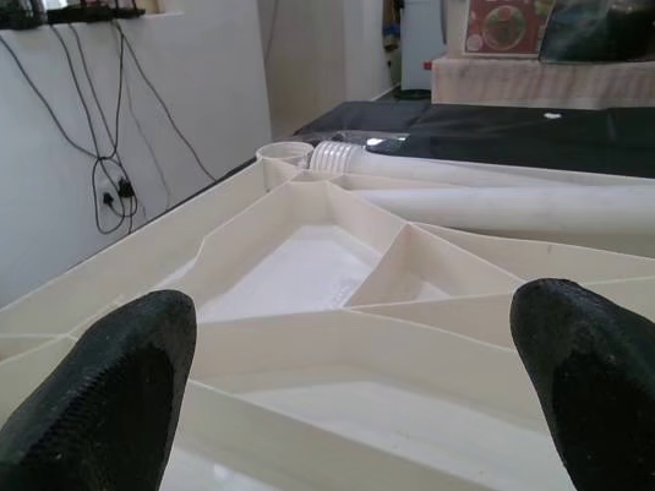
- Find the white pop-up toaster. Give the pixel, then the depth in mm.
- There isn't a white pop-up toaster in this view.
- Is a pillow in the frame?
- No.
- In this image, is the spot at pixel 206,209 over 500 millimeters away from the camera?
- No.
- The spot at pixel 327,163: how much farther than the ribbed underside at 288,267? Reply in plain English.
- The range offset of the spot at pixel 327,163 beyond the ribbed underside at 288,267 is 72 millimeters.
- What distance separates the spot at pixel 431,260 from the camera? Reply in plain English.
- From the viewpoint of this photo, the spot at pixel 431,260 is 265 millimeters away.
